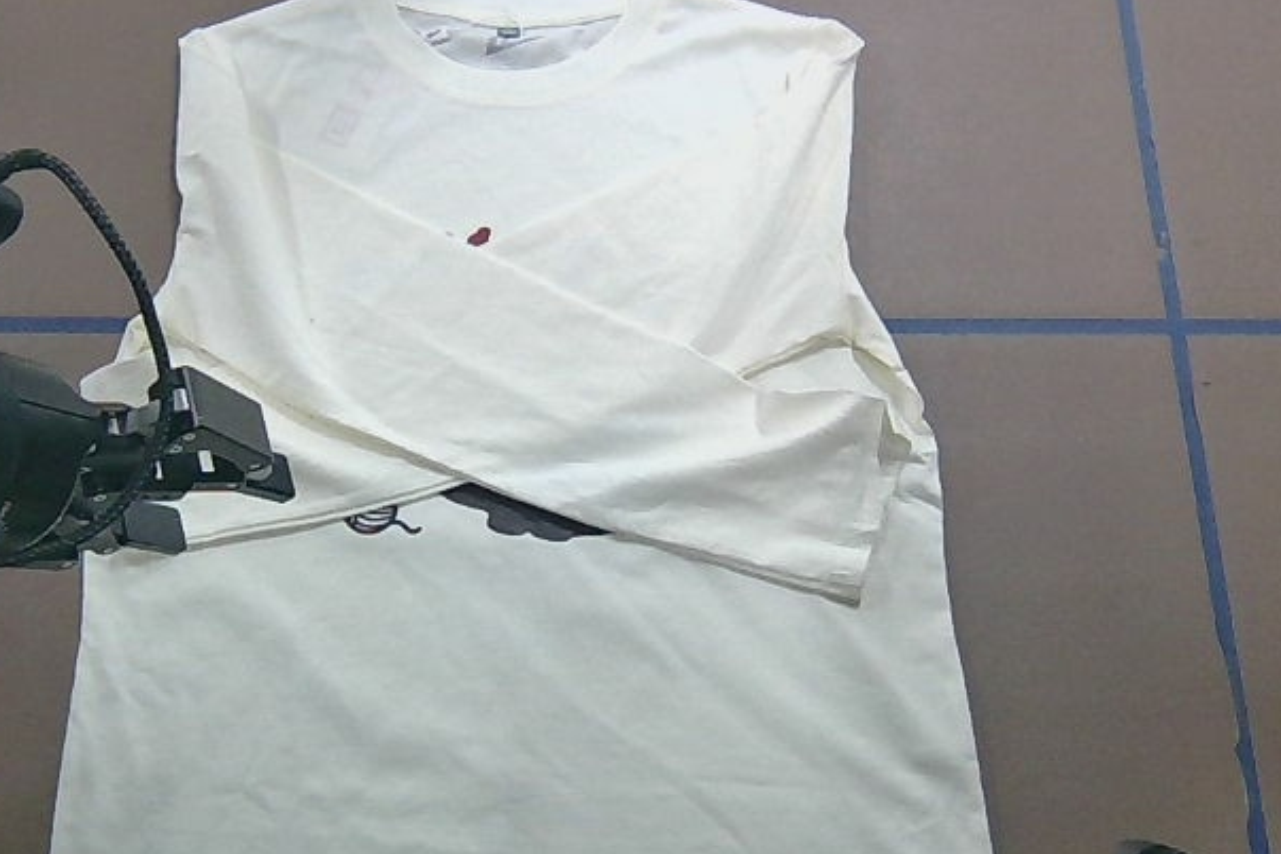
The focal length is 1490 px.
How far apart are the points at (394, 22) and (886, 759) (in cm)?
55.9
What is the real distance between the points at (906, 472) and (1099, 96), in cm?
31.2
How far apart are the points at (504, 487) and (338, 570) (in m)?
0.10
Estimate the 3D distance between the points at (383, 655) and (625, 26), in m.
0.45
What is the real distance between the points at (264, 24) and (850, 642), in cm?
54.9
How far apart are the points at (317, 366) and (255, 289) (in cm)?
6.4
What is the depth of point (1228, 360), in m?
0.90
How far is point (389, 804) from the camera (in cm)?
79.4
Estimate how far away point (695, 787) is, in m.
0.80
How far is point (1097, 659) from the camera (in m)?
0.83
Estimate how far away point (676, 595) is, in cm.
83.4
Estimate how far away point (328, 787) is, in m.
0.80
